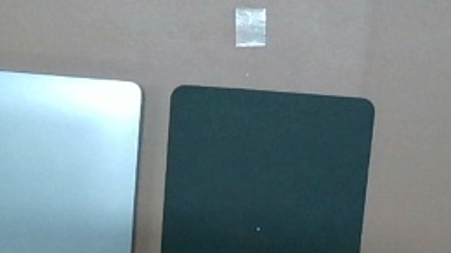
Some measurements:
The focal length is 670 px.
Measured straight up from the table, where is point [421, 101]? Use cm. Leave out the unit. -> 0.0
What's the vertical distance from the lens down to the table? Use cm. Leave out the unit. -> 54.4
